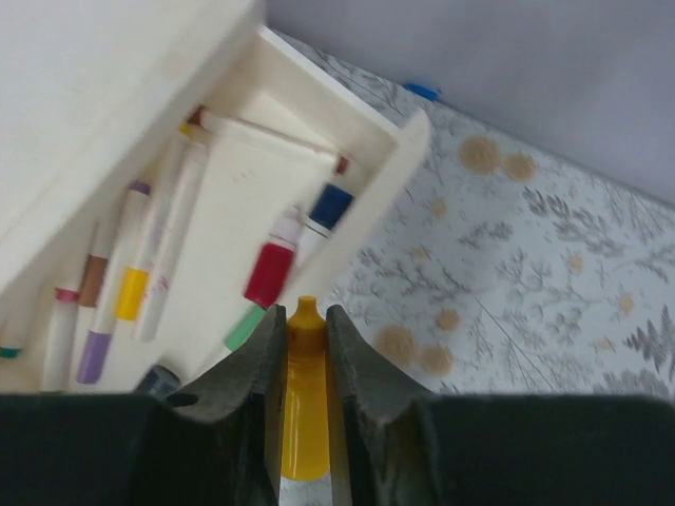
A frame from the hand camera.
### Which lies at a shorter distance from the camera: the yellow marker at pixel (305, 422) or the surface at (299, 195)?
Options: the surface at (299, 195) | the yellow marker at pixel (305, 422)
the yellow marker at pixel (305, 422)

